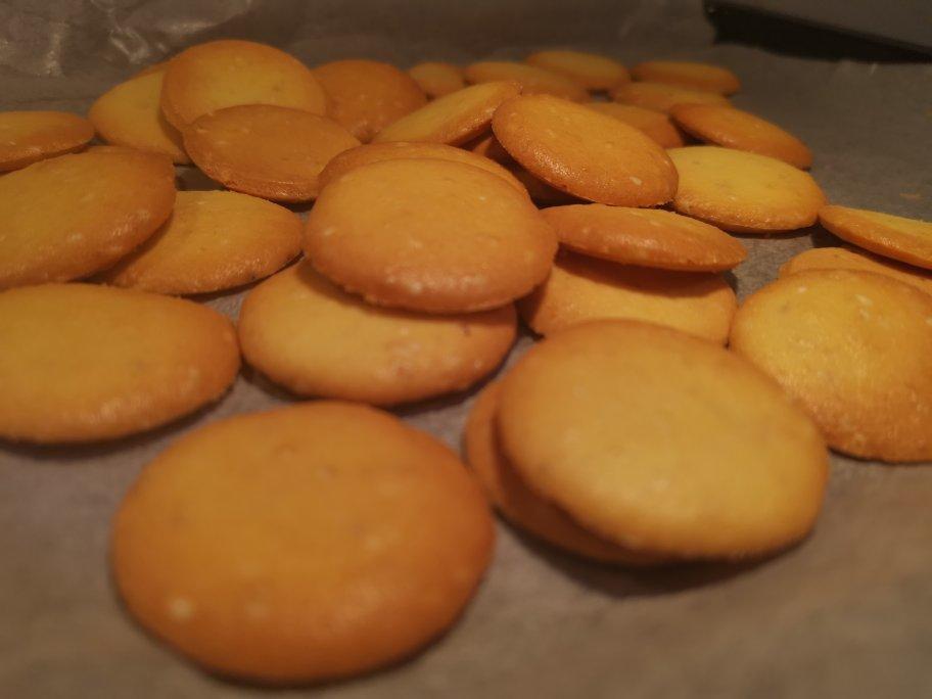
- the pale cookie at (300, 542) end-to-end length (cm): 4.9
- estimated depth of the pale cookie at (300, 542) (cm): 14.0
